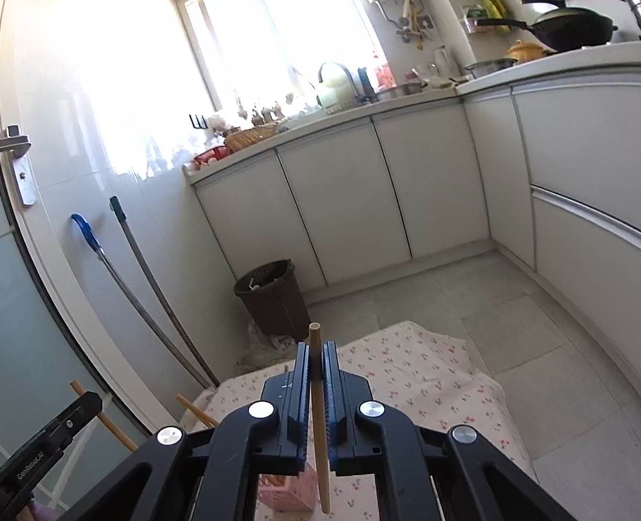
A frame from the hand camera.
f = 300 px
I want to know how far the spot at (324, 124) is from the camera. (in metres) Number only.
Answer:
1.077
How do the spot at (263, 143) and the spot at (331, 259) compare, which is closer to the camera?
Answer:
spot at (263, 143)
When you look at this picture and think about how far things are from the camera, which would you say is nearer, the spot at (338, 396) or the spot at (499, 358)?
Answer:
spot at (338, 396)
What's the z-distance of the spot at (326, 46) from the camera (metres)? Number only.
Answer:
1.471
Depth estimate for the spot at (197, 448), please. (in metres) Number only.
Answer:
0.063
